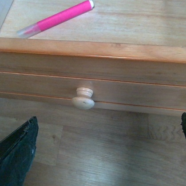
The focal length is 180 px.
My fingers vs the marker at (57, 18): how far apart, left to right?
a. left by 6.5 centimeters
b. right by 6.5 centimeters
a. left by 6.5 centimeters
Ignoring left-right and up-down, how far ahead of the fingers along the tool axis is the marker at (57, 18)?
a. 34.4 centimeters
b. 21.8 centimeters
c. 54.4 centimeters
b. 21.8 centimeters
